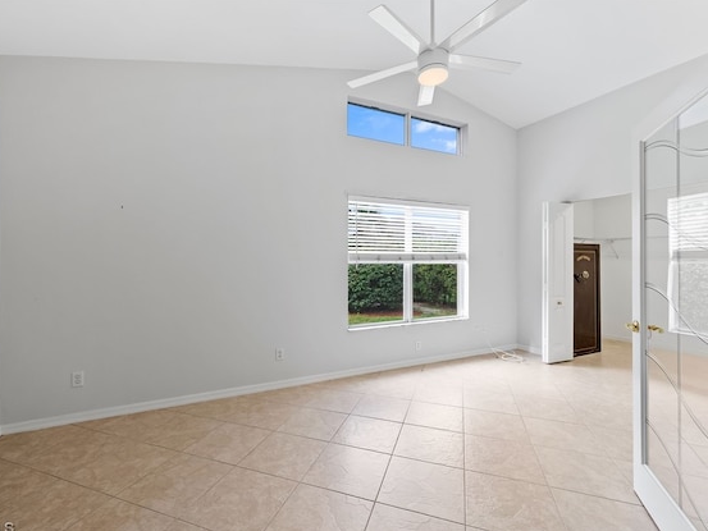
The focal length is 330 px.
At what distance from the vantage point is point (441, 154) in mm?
4389

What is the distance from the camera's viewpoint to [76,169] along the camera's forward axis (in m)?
2.54

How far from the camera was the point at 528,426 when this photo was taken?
8.58 ft

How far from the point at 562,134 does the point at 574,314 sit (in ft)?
8.32

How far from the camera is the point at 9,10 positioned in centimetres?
204

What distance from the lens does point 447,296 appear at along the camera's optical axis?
4.63 metres

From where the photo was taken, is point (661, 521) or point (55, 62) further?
point (55, 62)

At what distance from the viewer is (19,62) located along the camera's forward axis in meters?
2.38

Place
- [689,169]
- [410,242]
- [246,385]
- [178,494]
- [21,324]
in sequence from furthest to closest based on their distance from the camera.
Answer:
1. [410,242]
2. [246,385]
3. [21,324]
4. [178,494]
5. [689,169]

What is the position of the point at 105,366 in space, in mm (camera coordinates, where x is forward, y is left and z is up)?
(2631, 2085, -848)

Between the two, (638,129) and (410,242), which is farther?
(410,242)

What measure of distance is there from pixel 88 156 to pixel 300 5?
2.09 meters

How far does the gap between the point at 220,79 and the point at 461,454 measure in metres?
3.73

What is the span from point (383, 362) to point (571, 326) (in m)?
2.65

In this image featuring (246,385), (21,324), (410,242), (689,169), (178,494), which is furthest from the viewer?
(410,242)

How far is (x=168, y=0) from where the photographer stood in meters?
2.24

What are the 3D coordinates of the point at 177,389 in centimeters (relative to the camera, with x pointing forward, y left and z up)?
(288, 161, -113)

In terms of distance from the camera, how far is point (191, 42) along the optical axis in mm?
2684

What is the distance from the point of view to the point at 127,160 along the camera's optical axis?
270 centimetres

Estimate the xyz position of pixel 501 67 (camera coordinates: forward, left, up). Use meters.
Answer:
(2.35, -1.02, 1.39)

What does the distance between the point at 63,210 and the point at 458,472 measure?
3.44 m

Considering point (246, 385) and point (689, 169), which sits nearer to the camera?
point (689, 169)

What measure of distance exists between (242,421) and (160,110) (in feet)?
9.10
